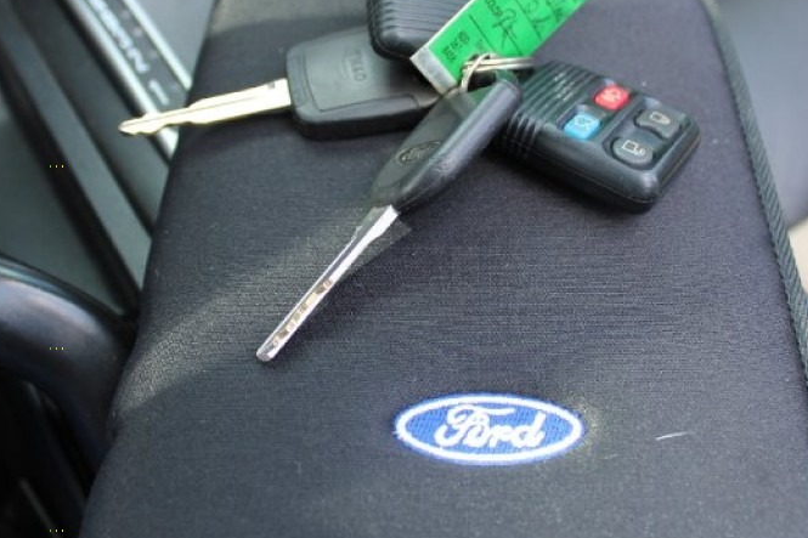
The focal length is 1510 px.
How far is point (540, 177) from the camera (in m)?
0.36
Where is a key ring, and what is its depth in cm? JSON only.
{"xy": [491, 66], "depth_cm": 36.3}
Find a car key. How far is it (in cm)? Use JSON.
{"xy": [318, 92], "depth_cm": 37.0}
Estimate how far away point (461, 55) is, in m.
0.36
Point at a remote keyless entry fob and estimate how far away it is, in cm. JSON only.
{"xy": [598, 136], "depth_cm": 35.2}
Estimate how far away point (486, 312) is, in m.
0.33
